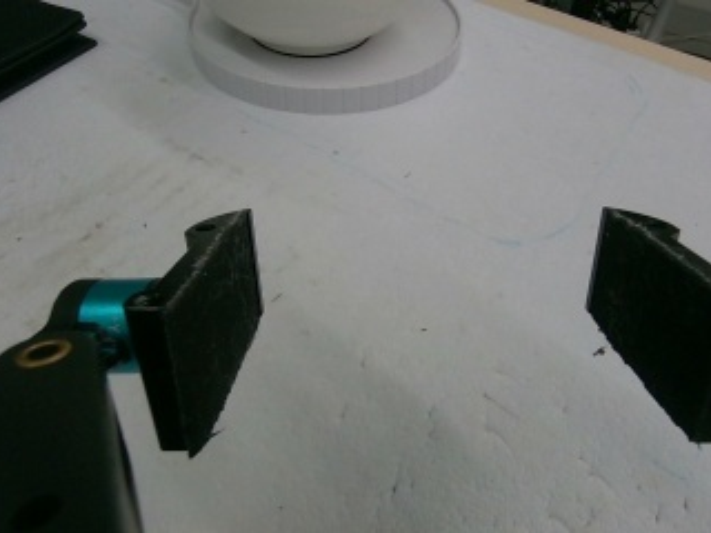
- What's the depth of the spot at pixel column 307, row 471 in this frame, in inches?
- It's about 5.7 inches away.
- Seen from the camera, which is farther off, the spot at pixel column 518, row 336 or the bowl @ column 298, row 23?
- The bowl @ column 298, row 23 is more distant.
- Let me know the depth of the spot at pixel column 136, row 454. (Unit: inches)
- It's about 5.9 inches away.
